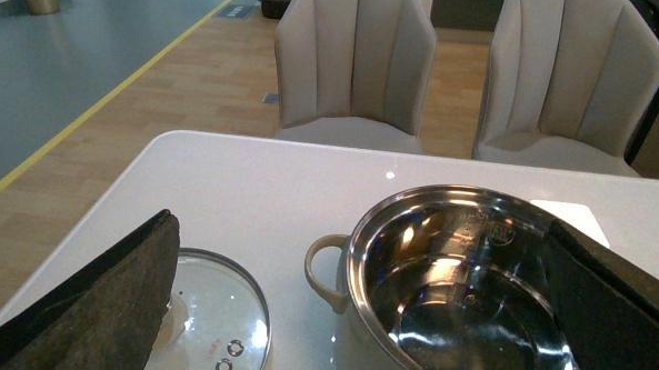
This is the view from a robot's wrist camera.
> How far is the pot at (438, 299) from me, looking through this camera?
~457 millimetres.
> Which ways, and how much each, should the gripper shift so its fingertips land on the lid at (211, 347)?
112 millimetres left; 323 millimetres down; 193 millimetres forward.
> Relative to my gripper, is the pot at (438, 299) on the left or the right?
Right.
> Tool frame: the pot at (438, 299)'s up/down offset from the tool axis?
304 millimetres down.
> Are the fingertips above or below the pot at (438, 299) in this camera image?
Above.
